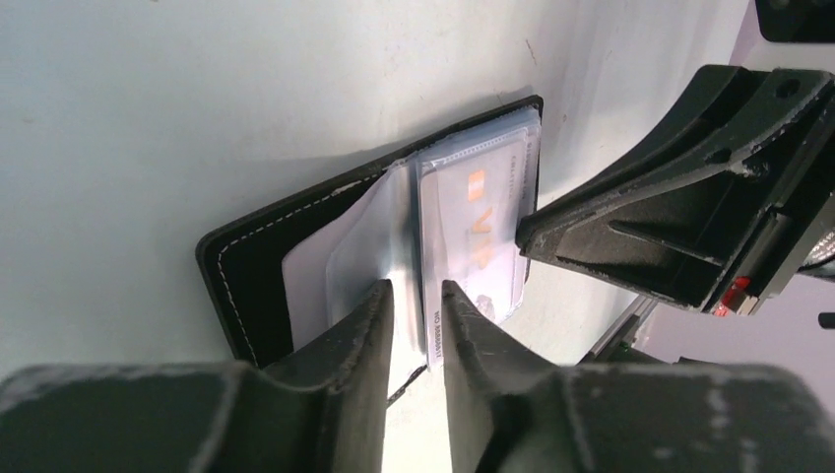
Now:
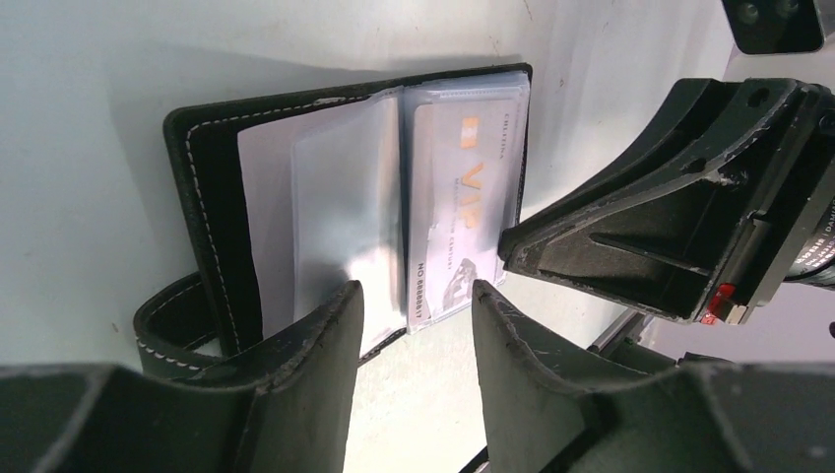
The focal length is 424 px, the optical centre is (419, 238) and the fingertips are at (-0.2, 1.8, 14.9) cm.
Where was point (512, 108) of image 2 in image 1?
[520, 150]
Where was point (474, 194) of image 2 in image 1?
[484, 238]
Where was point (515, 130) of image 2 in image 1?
[524, 168]
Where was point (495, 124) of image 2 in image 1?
[502, 170]
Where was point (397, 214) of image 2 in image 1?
[411, 268]
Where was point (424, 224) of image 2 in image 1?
[437, 277]
